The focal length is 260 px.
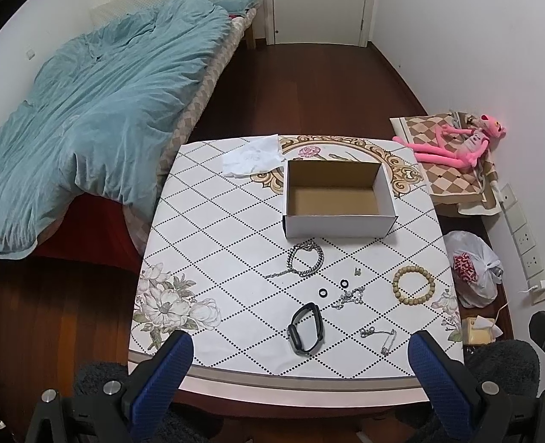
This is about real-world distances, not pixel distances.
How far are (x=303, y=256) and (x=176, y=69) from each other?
656mm

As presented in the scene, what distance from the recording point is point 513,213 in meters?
0.63

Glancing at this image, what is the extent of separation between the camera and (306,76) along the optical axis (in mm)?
1620

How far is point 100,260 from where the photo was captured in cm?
66.8

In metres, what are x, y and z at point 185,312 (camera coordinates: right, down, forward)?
(-0.141, 0.140, 0.385)

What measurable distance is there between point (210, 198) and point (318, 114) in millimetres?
1073

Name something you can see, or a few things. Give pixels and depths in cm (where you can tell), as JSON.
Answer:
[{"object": "thick silver chain", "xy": [306, 258]}, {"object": "power strip", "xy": [523, 239], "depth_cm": 57.0}, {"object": "pin", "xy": [367, 333], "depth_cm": 34.2}, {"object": "wooden bead bracelet", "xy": [413, 285]}, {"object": "black smart band", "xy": [306, 333]}, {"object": "patterned table", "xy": [220, 265], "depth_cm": 42.4}]

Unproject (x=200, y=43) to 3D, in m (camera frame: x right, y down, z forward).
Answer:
(-0.277, -0.664, 0.778)

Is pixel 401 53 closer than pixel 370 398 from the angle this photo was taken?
No

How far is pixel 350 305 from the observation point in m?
0.37

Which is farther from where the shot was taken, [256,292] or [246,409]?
[256,292]

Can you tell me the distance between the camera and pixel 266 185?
0.51 meters

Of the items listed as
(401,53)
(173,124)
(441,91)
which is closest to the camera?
(173,124)

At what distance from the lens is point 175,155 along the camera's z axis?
2.079ft

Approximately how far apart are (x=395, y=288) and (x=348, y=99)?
4.556 ft

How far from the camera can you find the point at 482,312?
68.5 cm

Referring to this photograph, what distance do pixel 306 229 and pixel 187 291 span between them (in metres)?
0.22

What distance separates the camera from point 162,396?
7.3cm
